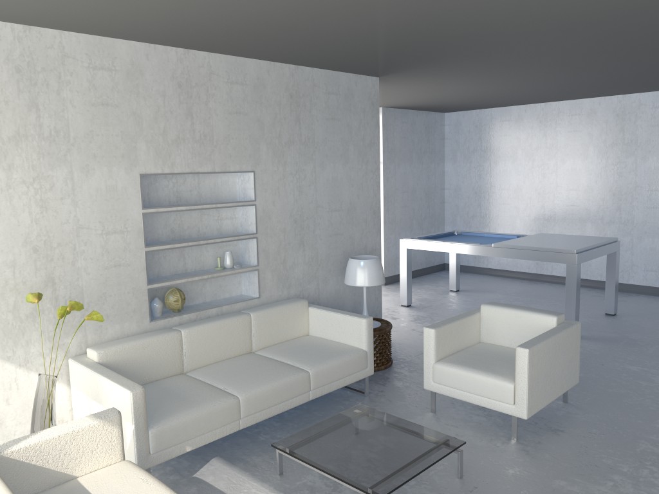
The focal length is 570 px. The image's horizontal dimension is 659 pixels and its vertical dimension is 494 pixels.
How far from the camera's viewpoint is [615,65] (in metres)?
4.94

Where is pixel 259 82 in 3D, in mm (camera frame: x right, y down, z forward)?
(-531, -1244, 4300)

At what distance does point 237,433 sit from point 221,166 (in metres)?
1.85

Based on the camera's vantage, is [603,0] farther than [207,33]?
No

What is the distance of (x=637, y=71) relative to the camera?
5289 millimetres

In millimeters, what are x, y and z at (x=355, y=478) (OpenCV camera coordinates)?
(126, 1116, 2753)

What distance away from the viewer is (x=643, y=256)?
7.17 meters

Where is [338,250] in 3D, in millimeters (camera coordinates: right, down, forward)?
(83, 31, 5065)

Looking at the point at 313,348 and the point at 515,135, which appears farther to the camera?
the point at 515,135

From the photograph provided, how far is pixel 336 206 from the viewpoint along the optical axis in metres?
5.00

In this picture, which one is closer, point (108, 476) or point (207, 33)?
point (108, 476)

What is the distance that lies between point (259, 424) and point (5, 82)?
2542 millimetres

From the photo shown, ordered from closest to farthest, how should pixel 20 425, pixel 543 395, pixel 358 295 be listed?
pixel 20 425 → pixel 543 395 → pixel 358 295

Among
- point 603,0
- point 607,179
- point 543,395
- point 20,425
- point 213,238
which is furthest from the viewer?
point 607,179

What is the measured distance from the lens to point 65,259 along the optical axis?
339 centimetres

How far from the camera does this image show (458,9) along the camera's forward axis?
306cm

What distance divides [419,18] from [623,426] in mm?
2819

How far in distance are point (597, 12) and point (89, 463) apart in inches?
137

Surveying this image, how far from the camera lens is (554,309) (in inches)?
260

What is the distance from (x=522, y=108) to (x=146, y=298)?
6246mm

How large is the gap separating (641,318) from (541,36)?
3730 millimetres

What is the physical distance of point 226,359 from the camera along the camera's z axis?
3.97 m

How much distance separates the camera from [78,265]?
3.45 m
